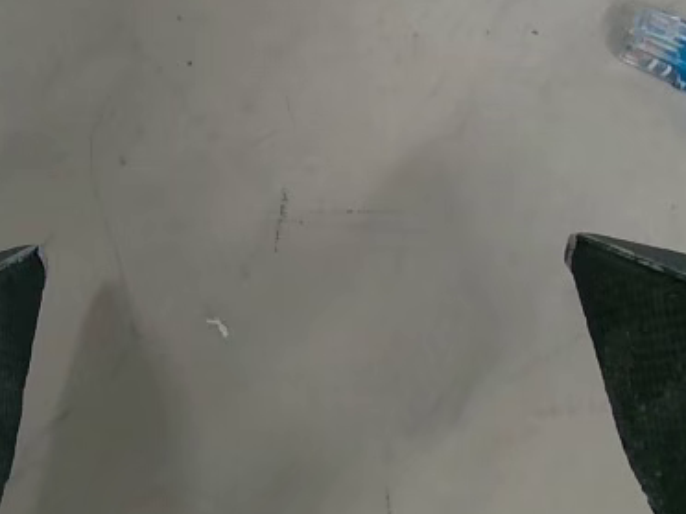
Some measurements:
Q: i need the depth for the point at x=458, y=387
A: ~127 millimeters
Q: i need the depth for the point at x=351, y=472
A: ~119 millimeters
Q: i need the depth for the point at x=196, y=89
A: ~123 millimeters
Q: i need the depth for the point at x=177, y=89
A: ~122 millimeters
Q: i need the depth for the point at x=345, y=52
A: ~134 millimeters
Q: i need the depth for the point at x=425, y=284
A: ~129 millimeters
